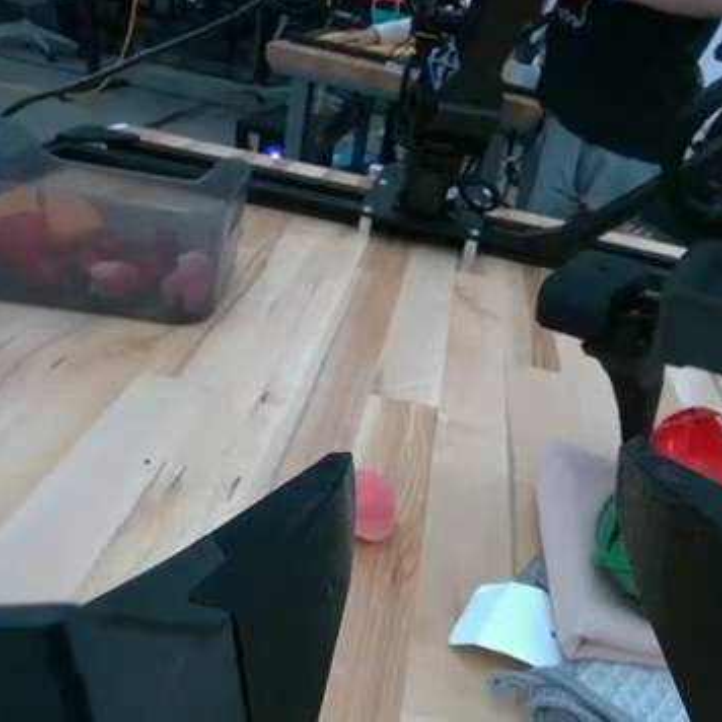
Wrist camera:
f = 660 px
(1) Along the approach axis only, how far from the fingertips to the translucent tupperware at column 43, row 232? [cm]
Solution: Around 30.1cm.
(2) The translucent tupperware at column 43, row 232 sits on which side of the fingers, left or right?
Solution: Left.
